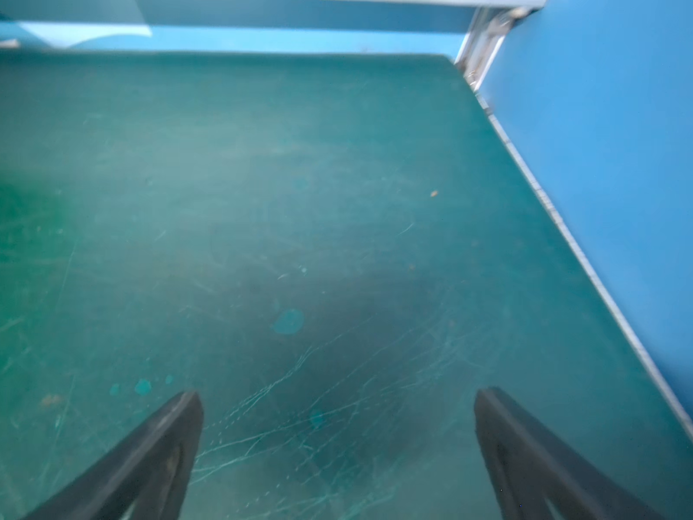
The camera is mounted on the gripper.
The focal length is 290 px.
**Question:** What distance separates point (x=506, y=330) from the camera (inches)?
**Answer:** 8.7 in or so.

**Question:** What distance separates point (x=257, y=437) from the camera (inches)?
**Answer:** 6.3 in or so.

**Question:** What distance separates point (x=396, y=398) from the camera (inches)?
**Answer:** 7.2 in or so.

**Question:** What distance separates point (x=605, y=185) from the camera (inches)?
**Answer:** 10.3 in or so.

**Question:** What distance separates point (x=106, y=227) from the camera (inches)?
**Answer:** 8.0 in or so.

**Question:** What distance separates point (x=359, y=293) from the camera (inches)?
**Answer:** 8.4 in or so.

